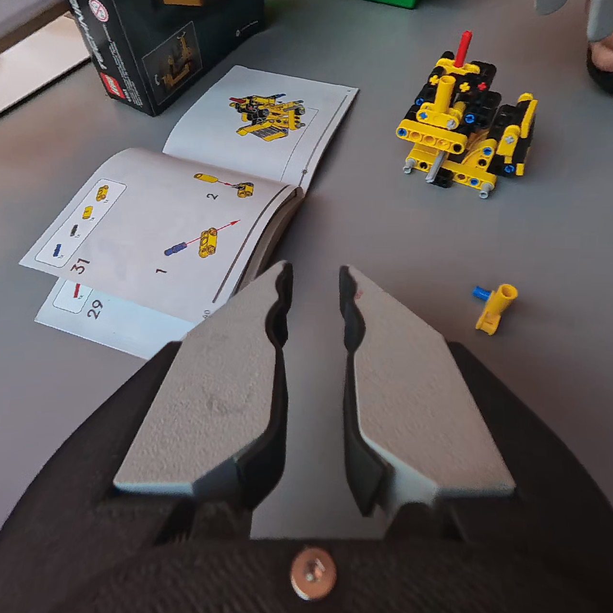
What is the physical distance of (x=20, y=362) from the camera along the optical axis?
188mm

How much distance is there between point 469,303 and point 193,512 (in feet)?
0.554

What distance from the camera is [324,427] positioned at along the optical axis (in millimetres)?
167

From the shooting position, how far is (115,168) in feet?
0.687

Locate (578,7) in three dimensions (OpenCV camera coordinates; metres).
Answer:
(0.244, -0.269, 0.338)

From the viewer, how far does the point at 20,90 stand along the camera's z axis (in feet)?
0.966

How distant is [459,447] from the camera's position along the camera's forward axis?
0.069m

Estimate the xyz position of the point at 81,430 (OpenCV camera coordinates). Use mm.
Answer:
(-42, 23, 74)

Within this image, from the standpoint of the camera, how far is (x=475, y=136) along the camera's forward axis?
240 millimetres

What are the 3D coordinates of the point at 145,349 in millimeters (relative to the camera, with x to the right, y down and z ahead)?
(-77, 20, 189)

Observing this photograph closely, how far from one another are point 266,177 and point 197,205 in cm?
6.3

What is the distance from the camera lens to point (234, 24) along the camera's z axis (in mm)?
305

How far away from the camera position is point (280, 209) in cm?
21.4

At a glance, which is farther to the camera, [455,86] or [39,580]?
[455,86]

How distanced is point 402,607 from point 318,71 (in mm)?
337

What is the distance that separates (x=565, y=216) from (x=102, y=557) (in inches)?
10.19

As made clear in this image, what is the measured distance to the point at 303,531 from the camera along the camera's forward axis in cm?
14.9

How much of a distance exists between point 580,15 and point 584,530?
0.448 meters

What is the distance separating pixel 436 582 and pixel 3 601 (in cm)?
5.6
